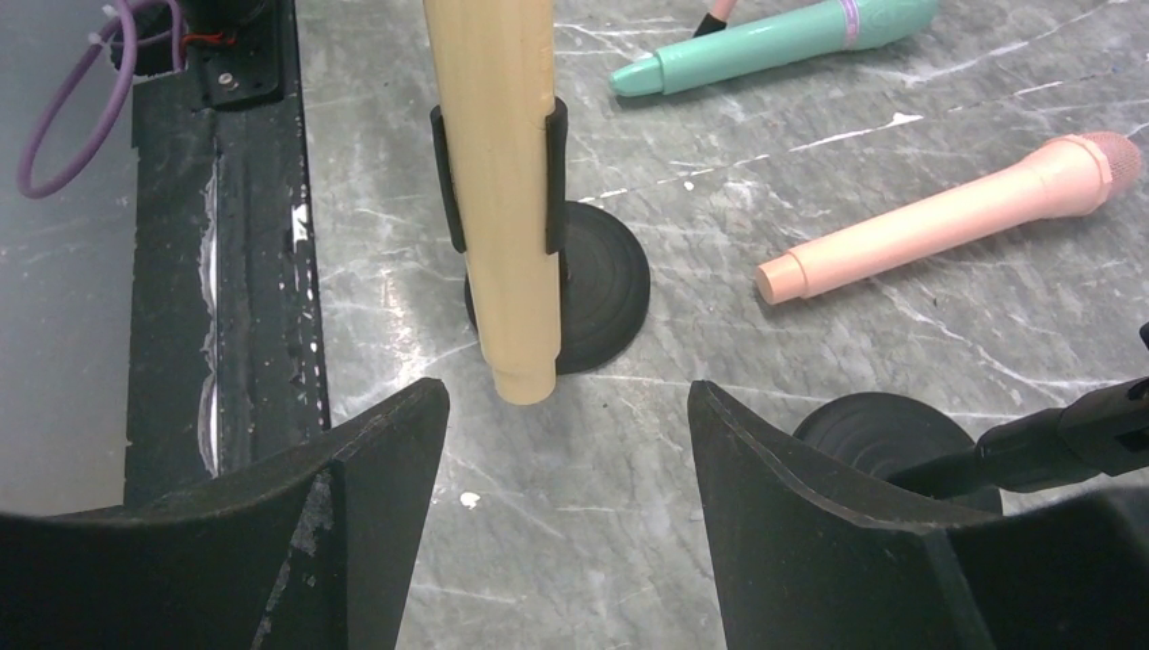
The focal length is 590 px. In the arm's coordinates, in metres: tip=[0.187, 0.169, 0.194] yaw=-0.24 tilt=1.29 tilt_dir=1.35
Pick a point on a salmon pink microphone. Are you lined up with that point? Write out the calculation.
Salmon pink microphone: pixel (1083, 168)
Going straight down, the gripper lands at: (593, 496)
Gap right in the picture ≈ 0.287 m
Gap up in the picture ≈ 0.176 m
Picture right, in the arm's axes = (cos(yaw), sin(yaw)) = (cos(-0.24), sin(-0.24)) = (0.971, -0.238)
Picture up, in the arm's axes = (-sin(yaw), cos(yaw)) = (0.238, 0.971)
Move = gap right × picture right + gap up × picture up = 0.287 × (0.971, -0.238) + 0.176 × (0.238, 0.971) = (0.321, 0.103) m
Target = tip + move = (0.187, 0.169) + (0.321, 0.103) = (0.508, 0.272) m
Length of the move = √(0.321² + 0.103²) = 0.337 m
Lined up (within 0.02 m)? 0.337 ≥ 0.02, so no
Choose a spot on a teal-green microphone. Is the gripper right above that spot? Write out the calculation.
Teal-green microphone: pixel (843, 33)
Going straight down, the gripper lands at: (593, 496)
Gap right in the picture ≈ 0.178 m
Gap up in the picture ≈ 0.309 m
Picture right, in the arm's axes = (cos(yaw), sin(yaw)) = (cos(-0.24), sin(-0.24)) = (0.971, -0.238)
Picture up, in the arm's axes = (-sin(yaw), cos(yaw)) = (0.238, 0.971)
Move = gap right × picture right + gap up × picture up = 0.178 × (0.971, -0.238) + 0.309 × (0.238, 0.971) = (0.246, 0.258) m
Target = tip + move = (0.187, 0.169) + (0.246, 0.258) = (0.433, 0.427) m
Length of the move = √(0.246² + 0.258²) = 0.356 m
Lined up (within 0.02 m)? 0.356 ≥ 0.02, so no
